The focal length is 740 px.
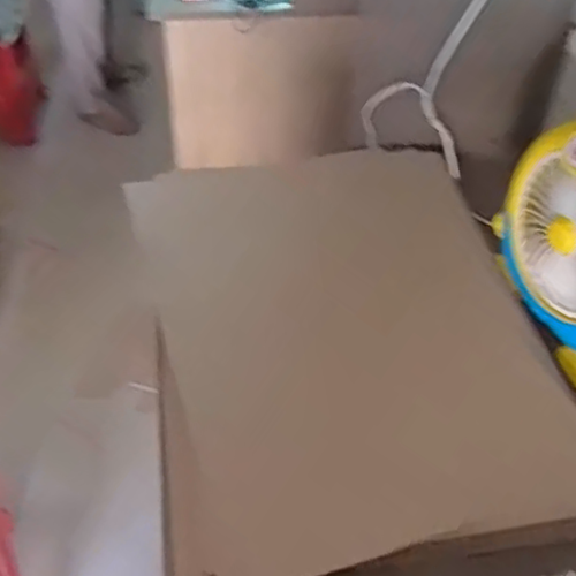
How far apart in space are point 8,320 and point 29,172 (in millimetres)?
698

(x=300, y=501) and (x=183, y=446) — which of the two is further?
(x=183, y=446)

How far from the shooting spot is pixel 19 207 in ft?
7.47

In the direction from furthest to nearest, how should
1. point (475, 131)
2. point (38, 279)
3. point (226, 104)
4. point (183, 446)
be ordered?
point (38, 279)
point (226, 104)
point (475, 131)
point (183, 446)

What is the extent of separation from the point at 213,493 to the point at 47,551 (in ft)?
3.03

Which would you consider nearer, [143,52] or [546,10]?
[546,10]

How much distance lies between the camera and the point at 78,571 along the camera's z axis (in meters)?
1.42

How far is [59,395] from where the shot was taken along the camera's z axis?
1.72m

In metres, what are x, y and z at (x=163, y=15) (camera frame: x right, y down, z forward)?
(-0.261, -0.569, 1.545)

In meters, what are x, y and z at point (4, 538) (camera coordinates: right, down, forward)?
(-0.522, 0.461, 1.400)

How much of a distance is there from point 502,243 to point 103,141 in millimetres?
1791

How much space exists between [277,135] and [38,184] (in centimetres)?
105.2

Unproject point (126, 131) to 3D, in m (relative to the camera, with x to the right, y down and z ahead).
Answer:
(-0.528, -0.510, 2.430)

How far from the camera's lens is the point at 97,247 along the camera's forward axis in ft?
6.28

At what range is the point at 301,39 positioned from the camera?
1.54m

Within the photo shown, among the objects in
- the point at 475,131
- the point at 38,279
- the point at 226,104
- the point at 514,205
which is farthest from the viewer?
the point at 38,279

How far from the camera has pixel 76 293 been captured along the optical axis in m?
1.87

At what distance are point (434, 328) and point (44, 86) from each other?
1910 mm

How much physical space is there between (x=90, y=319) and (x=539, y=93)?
1186 millimetres

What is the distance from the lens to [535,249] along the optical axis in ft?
2.84

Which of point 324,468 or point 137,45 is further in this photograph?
point 137,45

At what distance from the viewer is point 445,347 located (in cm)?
78.4

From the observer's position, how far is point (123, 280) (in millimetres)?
1848
